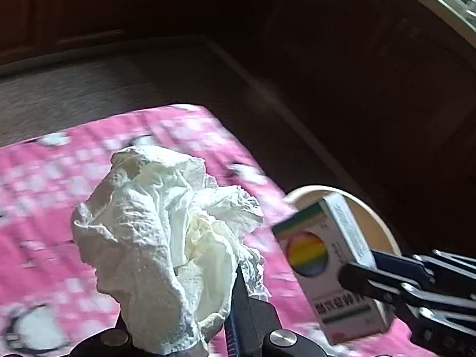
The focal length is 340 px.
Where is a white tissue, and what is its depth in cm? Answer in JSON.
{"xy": [159, 234], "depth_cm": 7.8}
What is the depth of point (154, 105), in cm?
126.7
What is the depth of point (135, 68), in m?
1.384
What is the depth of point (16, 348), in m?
0.227
